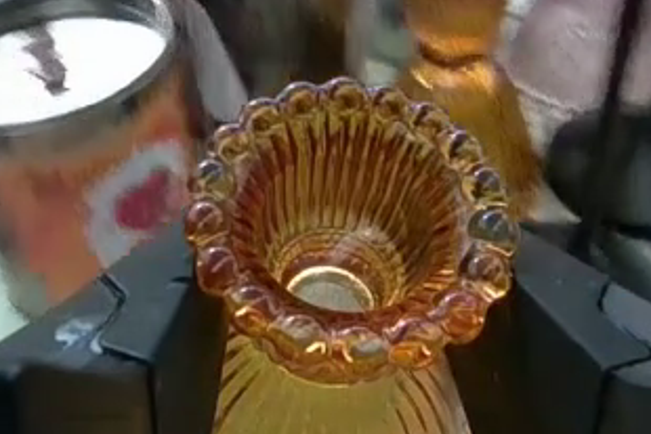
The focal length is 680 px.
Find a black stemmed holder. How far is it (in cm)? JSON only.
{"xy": [645, 168], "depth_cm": 24.1}
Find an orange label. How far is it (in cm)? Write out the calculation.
Position in the image: (89, 198)
Edge pixels: (11, 243), (191, 148)
Span in the image = sqrt((191 - 11)^2 + (243 - 148)^2) = 204 px
True span ≈ 5.9 cm
Depth = focal length * true span / span in the image = 680 * 5.9 / 204 = 19.7 cm
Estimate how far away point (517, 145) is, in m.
0.241
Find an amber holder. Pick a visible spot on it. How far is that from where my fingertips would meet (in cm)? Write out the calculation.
Where the fingertips would meet: pixel (333, 238), depth ≈ 11.0 cm
Amber holder: pixel (345, 189), depth ≈ 9.3 cm
Ahead = object depth - fingertip depth = 9.3 - 11.0 = -1.7 cm
Right of the fingertips ≈ 0.0 cm
Down from the fingertips ≈ -0.9 cm
Total distance = sqrt(ahead^2 + right^2 + down^2) = sqrt((-1.7)^2 + 0.0^2 + (-0.9)^2) = 1.9 cm
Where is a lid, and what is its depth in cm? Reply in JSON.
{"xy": [47, 53], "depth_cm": 20.1}
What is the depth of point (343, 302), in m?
0.095
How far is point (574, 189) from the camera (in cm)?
24.4
